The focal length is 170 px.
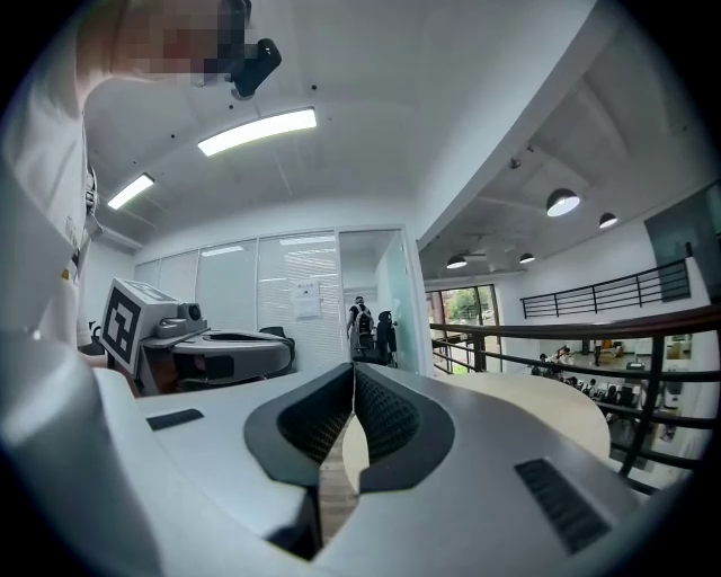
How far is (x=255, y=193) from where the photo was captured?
7.487 feet

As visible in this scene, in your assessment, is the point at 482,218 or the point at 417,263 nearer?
the point at 417,263

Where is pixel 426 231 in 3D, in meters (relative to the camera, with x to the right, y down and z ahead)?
(0.840, -0.658, 1.979)

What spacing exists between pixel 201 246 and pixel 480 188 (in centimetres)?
367.6

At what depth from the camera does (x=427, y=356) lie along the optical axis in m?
1.92

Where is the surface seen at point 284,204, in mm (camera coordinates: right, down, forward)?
(-1089, -1181, 2264)

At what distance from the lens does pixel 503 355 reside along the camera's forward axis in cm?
102.5

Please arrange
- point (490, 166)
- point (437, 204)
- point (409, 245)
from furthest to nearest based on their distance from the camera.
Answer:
1. point (409, 245)
2. point (437, 204)
3. point (490, 166)

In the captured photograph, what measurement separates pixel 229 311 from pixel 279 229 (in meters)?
1.33

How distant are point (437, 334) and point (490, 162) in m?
5.11

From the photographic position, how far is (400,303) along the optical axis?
2.52 metres

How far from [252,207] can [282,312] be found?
66.34 inches

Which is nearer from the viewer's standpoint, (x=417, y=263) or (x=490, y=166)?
(x=490, y=166)

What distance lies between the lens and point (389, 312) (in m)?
2.68

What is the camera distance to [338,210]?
7.442 feet

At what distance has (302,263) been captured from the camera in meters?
2.12

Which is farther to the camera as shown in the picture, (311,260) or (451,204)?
(311,260)

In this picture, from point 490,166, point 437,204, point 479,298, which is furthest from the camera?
point 479,298

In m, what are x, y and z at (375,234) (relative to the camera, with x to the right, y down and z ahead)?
(0.246, -0.713, 2.379)

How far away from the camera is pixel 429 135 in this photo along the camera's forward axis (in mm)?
1431

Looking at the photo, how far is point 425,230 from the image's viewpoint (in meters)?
1.99

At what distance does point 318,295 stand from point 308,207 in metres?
1.27

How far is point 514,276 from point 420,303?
6.12m
